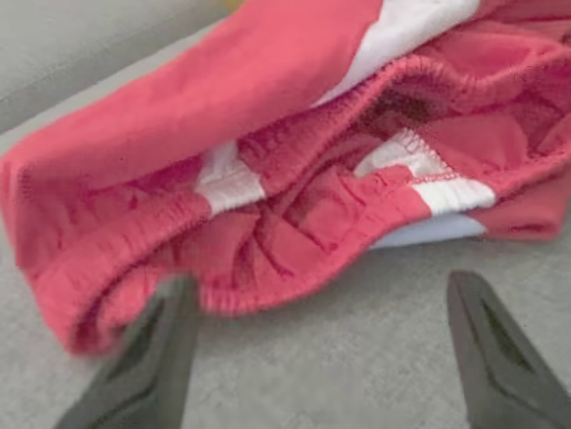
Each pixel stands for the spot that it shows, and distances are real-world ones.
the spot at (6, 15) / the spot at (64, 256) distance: 59.6 cm.
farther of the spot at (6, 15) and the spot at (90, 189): The spot at (6, 15).
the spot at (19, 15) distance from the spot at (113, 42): 12.9 cm.
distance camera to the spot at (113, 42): 62.3 cm.
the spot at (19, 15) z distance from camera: 67.4 cm.
